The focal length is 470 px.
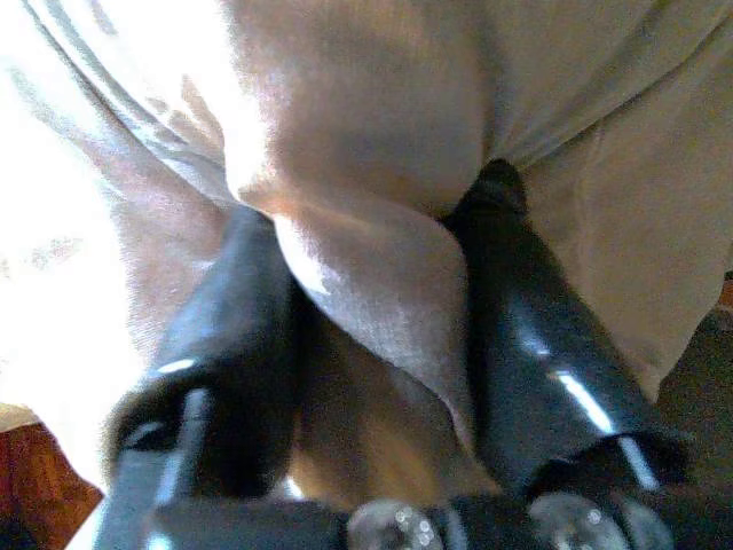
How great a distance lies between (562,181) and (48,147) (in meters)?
0.108

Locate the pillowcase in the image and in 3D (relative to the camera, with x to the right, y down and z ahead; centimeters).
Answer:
(378, 276), at (0.2, 0.1, 5.6)

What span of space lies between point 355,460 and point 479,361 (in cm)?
2.3

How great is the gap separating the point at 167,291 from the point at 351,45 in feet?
0.181

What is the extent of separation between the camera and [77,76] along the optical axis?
93 mm

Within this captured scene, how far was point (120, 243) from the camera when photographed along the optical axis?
8.8 centimetres

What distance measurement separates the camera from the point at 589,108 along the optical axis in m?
0.085

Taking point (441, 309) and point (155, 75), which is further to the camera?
point (155, 75)

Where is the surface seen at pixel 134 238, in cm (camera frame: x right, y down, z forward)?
(-4.4, -0.6, 8.8)

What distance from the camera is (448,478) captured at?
6.4cm

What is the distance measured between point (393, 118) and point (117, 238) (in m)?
0.061

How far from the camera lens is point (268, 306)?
0.055m

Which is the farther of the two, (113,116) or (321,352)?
(113,116)

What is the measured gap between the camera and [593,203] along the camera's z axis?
0.099 metres

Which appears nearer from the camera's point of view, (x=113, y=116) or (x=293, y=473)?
(x=293, y=473)

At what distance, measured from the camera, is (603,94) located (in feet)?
0.273

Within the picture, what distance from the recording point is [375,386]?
6.4cm

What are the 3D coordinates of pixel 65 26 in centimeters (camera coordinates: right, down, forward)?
(-5.9, -4.8, 9.0)
